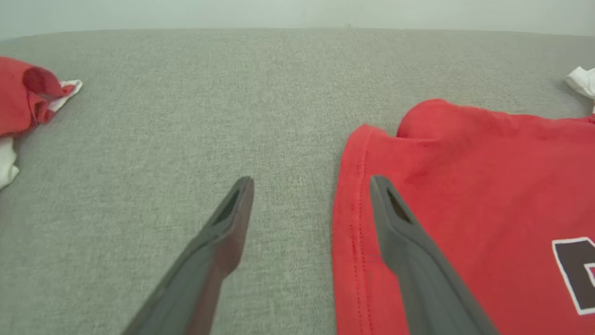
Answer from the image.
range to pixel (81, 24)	51 cm
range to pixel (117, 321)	14 cm
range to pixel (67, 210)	17 cm
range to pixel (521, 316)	15 cm
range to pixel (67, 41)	32 cm
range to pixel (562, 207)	19 cm
